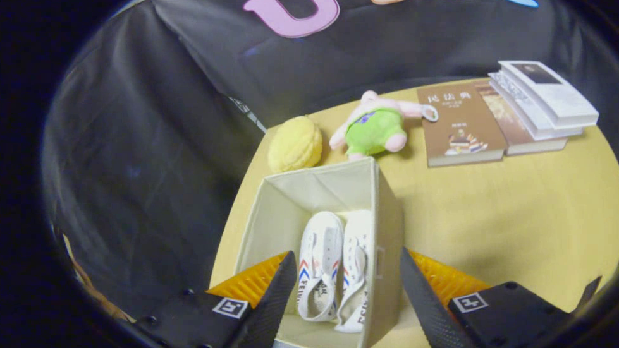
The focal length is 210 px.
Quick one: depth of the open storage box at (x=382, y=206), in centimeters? It's about 23.5 centimeters away.
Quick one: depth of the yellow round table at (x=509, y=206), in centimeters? It's about 22.7 centimeters away.
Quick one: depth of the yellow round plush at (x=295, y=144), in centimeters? It's about 52.2 centimeters away.
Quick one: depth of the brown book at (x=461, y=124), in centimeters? It's about 33.7 centimeters away.
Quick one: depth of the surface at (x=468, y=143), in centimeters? It's about 30.6 centimeters away.
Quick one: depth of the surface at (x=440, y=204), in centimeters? It's about 31.6 centimeters away.
